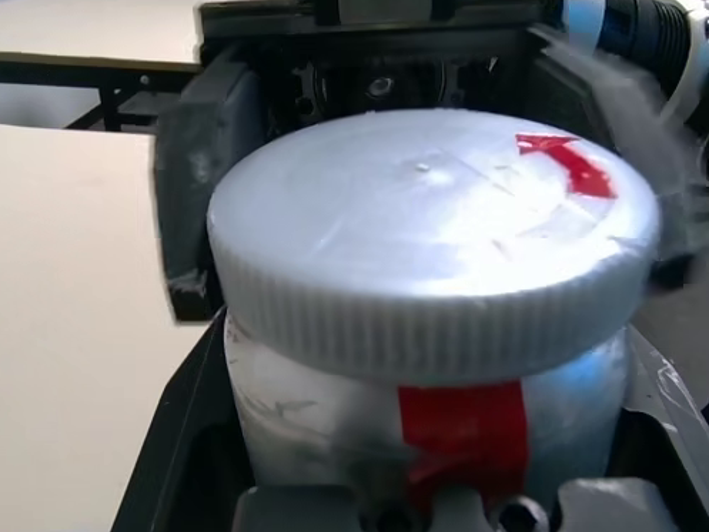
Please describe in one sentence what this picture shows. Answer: A pale jar with a ridged, round lid and red markings is positioned between dark gripper parts, with a light-coloured surface visible to the left.
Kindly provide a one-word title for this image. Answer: Jar
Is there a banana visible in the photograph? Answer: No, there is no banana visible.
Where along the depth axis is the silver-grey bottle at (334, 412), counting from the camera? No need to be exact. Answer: 7 centimeters
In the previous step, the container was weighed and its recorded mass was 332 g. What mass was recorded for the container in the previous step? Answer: The recorded mass was 332 g.
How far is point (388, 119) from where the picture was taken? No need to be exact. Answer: 10 centimeters
